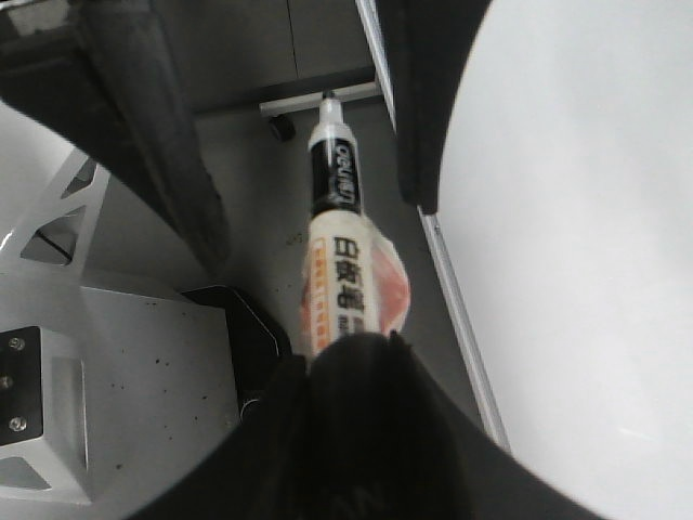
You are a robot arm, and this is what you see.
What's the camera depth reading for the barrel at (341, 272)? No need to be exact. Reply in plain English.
I'd estimate 125 mm.
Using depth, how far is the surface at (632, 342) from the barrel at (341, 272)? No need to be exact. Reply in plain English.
Straight line: 267 mm.
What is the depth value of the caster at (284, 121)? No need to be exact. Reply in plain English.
1265 mm or so.
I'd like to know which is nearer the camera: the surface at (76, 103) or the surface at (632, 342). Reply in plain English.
The surface at (76, 103) is closer to the camera.
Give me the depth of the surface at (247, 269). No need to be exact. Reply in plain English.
That's 1165 mm.
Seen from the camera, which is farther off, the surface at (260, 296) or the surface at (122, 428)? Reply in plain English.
The surface at (260, 296) lies farther out.
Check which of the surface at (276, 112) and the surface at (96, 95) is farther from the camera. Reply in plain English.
The farther one is the surface at (276, 112).
